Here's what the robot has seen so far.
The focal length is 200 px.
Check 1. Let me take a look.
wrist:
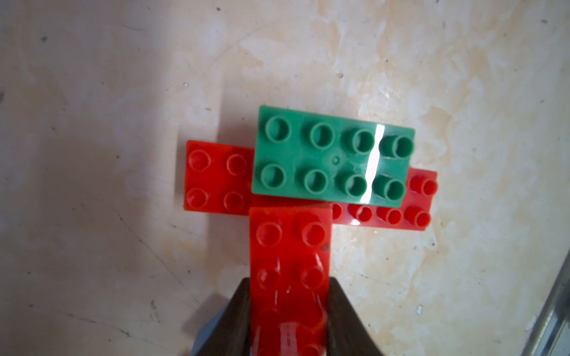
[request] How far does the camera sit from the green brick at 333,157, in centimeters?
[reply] 7.9 centimeters.
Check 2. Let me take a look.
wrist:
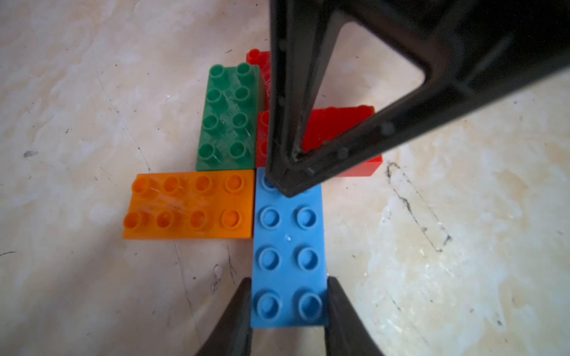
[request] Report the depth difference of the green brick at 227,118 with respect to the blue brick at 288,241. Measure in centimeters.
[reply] 2.4 centimeters.
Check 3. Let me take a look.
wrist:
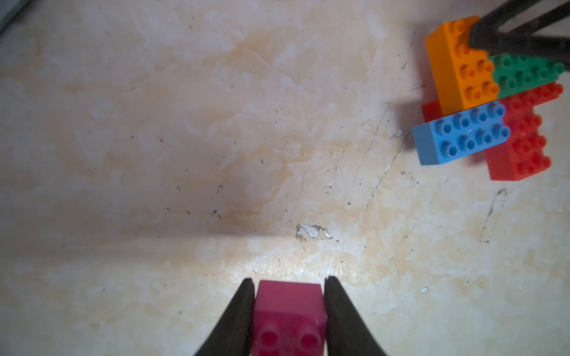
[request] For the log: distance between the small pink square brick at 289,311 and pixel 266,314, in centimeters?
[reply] 0.9 centimeters.
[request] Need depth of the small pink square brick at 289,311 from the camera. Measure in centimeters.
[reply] 8.0 centimeters.
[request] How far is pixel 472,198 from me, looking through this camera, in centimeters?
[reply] 19.8 centimeters.
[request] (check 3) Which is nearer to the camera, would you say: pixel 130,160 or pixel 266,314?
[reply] Pixel 266,314.
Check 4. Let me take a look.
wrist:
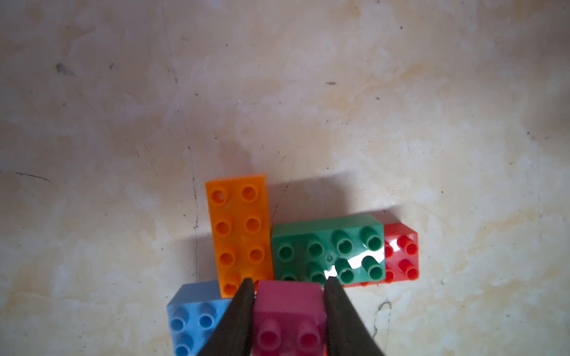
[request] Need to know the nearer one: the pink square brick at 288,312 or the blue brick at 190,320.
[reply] The pink square brick.
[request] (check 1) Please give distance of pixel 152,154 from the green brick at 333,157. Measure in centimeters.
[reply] 9.3 centimeters.
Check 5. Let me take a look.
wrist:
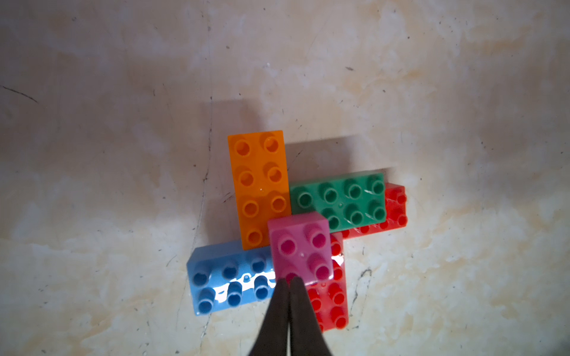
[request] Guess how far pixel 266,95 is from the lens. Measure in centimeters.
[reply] 14.8 centimeters.
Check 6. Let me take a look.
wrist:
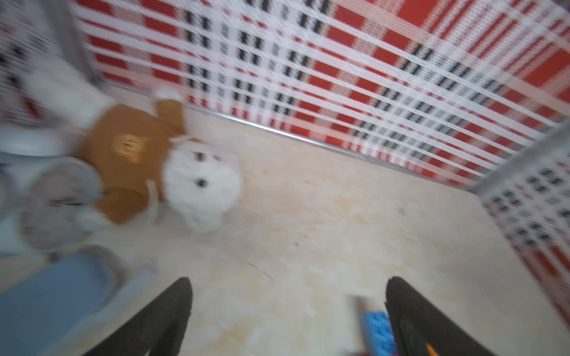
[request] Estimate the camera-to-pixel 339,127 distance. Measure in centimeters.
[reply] 58.1 centimeters.
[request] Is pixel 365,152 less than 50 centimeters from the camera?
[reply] No.
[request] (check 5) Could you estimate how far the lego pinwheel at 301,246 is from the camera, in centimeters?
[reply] 10.0 centimeters.
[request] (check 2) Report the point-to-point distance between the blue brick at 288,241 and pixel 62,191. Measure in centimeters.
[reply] 18.1 centimeters.
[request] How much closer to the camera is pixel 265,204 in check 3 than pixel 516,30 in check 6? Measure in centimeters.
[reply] 23.2 centimeters.
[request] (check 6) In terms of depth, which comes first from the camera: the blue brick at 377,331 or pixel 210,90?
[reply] The blue brick at 377,331.
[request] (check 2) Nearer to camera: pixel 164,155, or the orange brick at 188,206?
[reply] The orange brick at 188,206.
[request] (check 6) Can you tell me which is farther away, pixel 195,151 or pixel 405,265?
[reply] Pixel 405,265.
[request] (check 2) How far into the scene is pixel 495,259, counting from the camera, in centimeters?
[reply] 11.4 centimeters.
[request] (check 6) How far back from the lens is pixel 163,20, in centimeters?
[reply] 40.3 centimeters.
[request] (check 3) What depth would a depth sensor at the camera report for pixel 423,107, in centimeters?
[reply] 18.7 centimeters.
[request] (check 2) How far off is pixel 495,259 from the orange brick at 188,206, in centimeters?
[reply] 17.0 centimeters.
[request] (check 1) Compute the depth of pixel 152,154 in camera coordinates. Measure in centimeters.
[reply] 10.6 centimeters.
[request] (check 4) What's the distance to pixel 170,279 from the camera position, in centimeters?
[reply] 15.2 centimeters.
